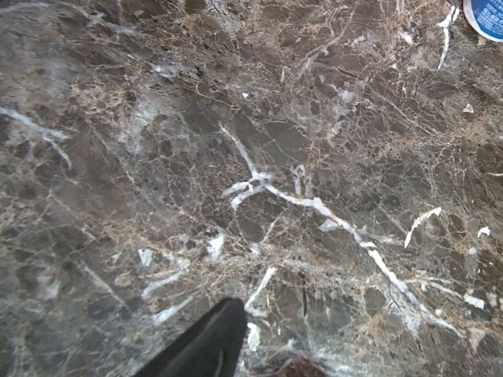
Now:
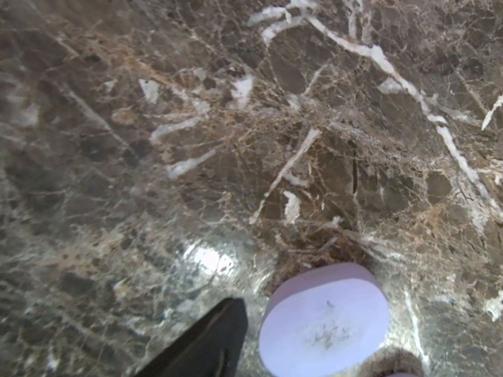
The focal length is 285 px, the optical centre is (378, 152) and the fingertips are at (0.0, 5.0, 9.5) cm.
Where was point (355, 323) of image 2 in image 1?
out of view
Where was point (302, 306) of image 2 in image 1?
out of view
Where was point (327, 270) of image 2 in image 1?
out of view
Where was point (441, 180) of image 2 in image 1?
[376, 294]
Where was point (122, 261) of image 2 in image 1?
out of view
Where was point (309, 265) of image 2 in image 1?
out of view
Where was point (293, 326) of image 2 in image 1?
out of view
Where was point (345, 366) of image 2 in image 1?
out of view
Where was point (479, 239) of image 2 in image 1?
[415, 342]
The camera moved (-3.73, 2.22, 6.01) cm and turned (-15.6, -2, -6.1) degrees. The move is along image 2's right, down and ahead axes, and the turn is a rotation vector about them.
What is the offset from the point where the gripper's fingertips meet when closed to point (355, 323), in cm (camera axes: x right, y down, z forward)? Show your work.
In image 1: out of view, so can't triangulate
Depth ≈ 13.0 cm
Right of the camera ≈ -1.0 cm
Down from the camera ≈ 7.3 cm
Offset = (right, down, depth) - fingertips = (-1.0, 7.3, 13.0) - (0.0, 5.0, 9.5) = (-1.0, 2.3, 3.5) cm
Between the fingers? no
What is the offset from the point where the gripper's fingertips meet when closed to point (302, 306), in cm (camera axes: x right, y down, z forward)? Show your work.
In image 1: out of view, so can't triangulate
Depth ≈ 12.5 cm
Right of the camera ≈ -3.3 cm
Down from the camera ≈ 6.3 cm
Offset = (right, down, depth) - fingertips = (-3.3, 6.3, 12.5) - (0.0, 5.0, 9.5) = (-3.3, 1.3, 3.0) cm
Between the fingers? no
